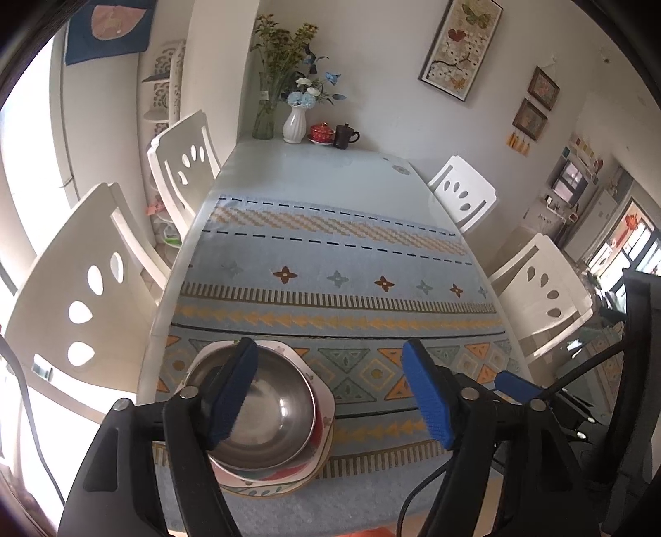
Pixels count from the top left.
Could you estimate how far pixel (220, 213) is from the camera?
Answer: about 53.7 centimeters
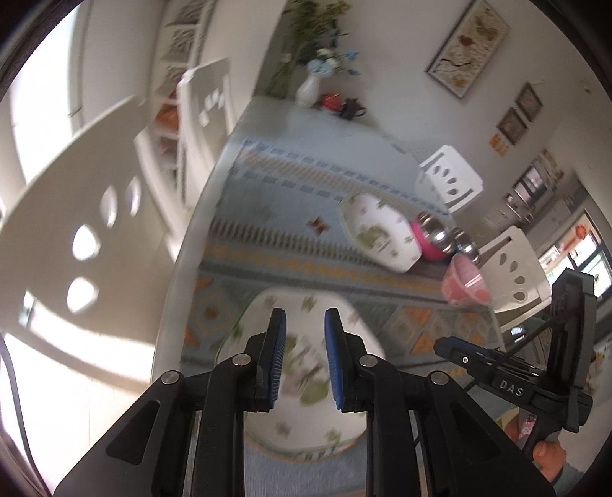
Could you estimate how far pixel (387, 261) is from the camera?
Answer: about 43.0 centimeters
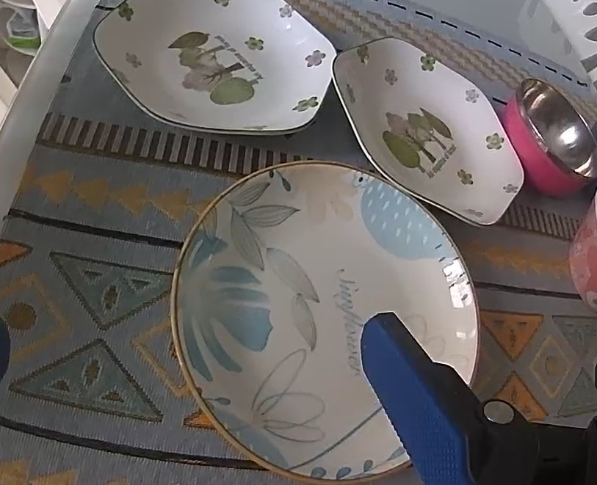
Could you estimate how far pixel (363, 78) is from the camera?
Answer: about 36.9 centimeters
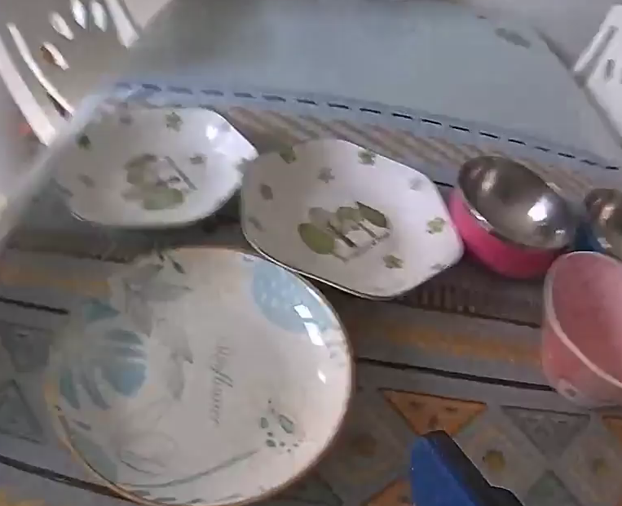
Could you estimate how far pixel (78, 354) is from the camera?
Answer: about 32.4 centimeters
